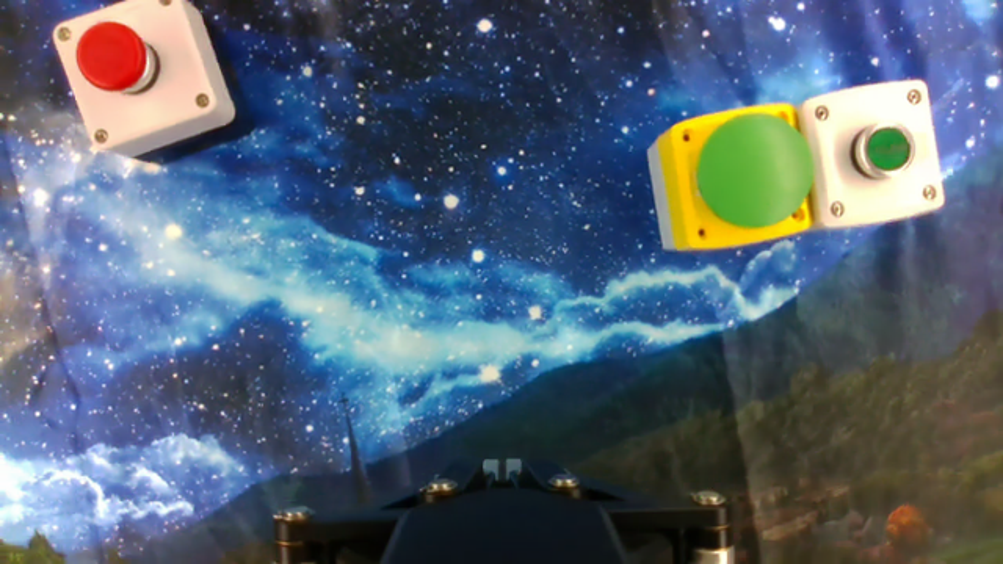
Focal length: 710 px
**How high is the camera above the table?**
45.6 centimetres

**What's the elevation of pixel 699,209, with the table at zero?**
6.5 centimetres

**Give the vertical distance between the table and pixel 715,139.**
8.0 centimetres

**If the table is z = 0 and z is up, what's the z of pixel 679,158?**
6.3 centimetres

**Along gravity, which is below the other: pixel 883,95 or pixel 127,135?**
Pixel 127,135

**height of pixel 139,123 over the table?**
5.3 centimetres

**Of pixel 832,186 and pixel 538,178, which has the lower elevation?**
Pixel 538,178

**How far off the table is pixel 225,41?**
0.0 centimetres

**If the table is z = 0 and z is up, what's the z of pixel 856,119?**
7.2 centimetres

